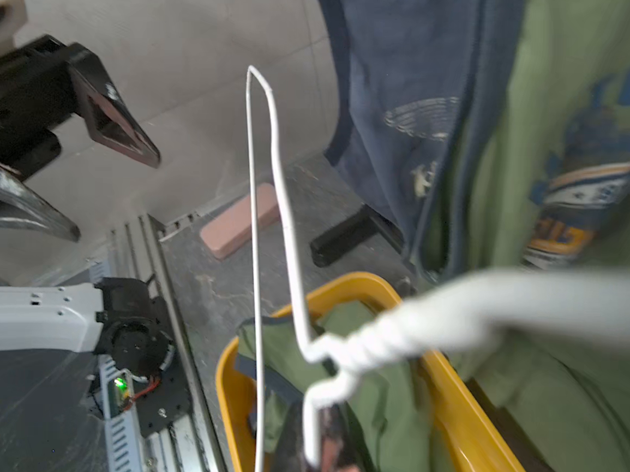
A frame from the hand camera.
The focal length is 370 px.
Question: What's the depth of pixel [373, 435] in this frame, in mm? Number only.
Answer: 396

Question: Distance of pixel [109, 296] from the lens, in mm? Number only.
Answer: 460

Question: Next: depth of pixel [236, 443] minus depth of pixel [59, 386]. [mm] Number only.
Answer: -156

